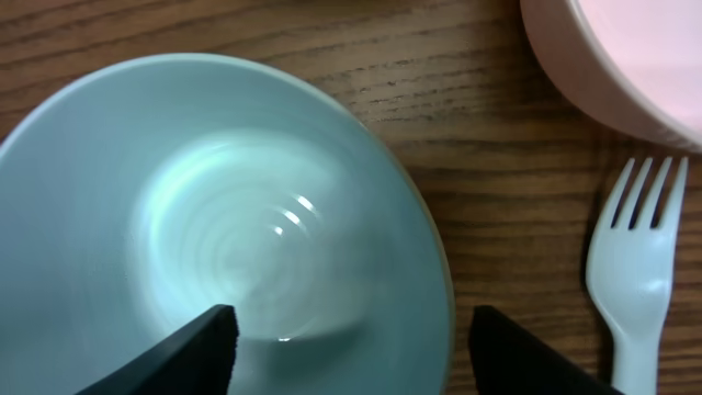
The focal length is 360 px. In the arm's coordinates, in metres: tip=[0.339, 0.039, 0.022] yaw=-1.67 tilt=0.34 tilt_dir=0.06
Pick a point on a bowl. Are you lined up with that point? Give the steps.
Bowl: at (203, 190)
Where the gripper would land: (352, 291)
Error right in the picture ≈ -0.052 m
Error up in the picture ≈ 0.034 m
Picture right, in the arm's axes = (cos(yaw), sin(yaw)) = (cos(-1.67), sin(-1.67)) = (-0.099, -0.995)
Picture up, in the arm's axes = (-sin(yaw), cos(yaw)) = (0.995, -0.099)
Move = error right × picture right + error up × picture up = -0.052 × (-0.099, -0.995) + 0.034 × (0.995, -0.099) = (0.039, 0.048) m
Target = tip + move = (0.339, 0.039) + (0.039, 0.048) = (0.378, 0.087) m
Length of the move = √(0.039² + 0.048²) = 0.062 m
Lined up (within 0.02 m)? 0.062 ≥ 0.02, so no
